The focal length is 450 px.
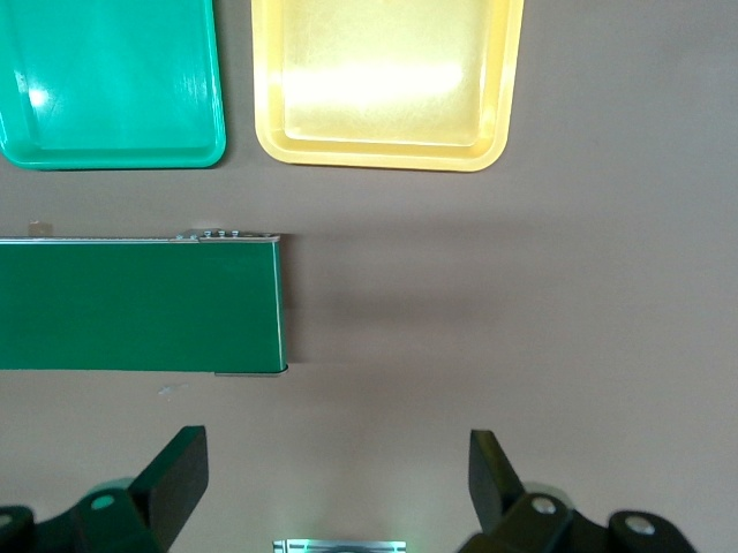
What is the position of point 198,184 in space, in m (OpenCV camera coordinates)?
(-0.200, -0.109, 0.515)

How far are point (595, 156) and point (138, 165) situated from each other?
504mm

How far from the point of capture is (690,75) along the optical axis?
18.29 inches

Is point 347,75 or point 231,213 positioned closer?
point 347,75

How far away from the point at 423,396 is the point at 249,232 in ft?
0.999

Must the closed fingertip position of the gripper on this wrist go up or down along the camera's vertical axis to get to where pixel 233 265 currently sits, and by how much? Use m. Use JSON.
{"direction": "up", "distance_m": 0.074}

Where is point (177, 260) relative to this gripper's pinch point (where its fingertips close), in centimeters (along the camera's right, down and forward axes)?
(-19.5, -7.8, 30.5)

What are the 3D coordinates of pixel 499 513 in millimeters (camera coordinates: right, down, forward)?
(33, 60, 114)

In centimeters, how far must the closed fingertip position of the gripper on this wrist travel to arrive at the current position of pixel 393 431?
46.4

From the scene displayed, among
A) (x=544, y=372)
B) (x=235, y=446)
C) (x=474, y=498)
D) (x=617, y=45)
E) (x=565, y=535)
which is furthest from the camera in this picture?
(x=235, y=446)

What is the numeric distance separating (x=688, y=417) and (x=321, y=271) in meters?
0.516

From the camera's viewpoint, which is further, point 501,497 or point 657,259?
point 657,259

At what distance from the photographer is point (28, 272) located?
0.477m

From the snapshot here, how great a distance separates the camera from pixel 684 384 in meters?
0.567

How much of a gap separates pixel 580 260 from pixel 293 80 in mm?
386

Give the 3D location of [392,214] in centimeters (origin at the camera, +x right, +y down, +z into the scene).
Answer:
(2.4, -7.4, 51.7)

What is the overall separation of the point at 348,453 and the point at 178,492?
1.702 ft

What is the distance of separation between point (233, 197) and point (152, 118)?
12.1 cm

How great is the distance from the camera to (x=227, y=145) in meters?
0.501

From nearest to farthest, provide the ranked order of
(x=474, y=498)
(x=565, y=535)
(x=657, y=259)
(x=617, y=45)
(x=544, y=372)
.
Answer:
(x=565, y=535), (x=474, y=498), (x=617, y=45), (x=657, y=259), (x=544, y=372)

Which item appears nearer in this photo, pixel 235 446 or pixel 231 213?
pixel 231 213

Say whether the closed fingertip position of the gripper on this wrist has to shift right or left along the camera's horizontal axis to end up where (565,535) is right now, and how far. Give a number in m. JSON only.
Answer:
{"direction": "right", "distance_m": 0.053}

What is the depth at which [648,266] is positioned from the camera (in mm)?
525

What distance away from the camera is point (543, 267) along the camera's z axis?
0.529 m

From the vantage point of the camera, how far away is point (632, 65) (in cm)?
46.3

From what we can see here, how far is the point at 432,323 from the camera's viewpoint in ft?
1.819

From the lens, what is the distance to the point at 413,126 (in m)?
0.488
